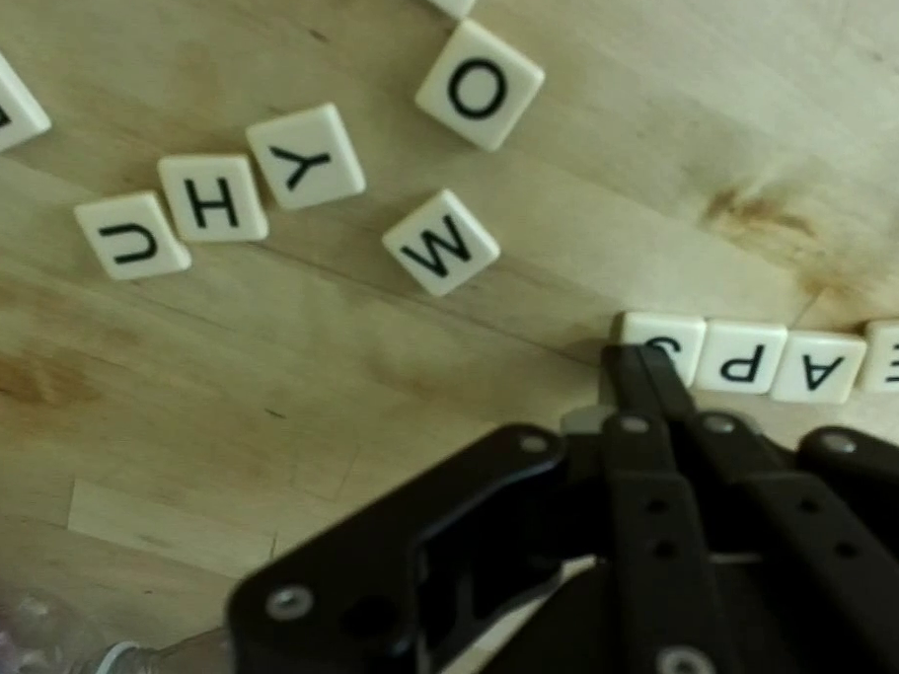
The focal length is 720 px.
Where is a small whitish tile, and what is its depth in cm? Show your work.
Pixel: (439, 243)
Opposite edges: (412, 212), (471, 278)
Apparent span = √((471 − 412)² + (278 − 212)²) = 89 px
Actual span ≈ 1.9 cm
Depth = focal length × actual span ÷ apparent span = 720 × 1.9 ÷ 89 = 15.4 cm
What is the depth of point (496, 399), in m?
0.183
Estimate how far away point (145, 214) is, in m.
0.153
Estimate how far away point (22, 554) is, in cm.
22.5
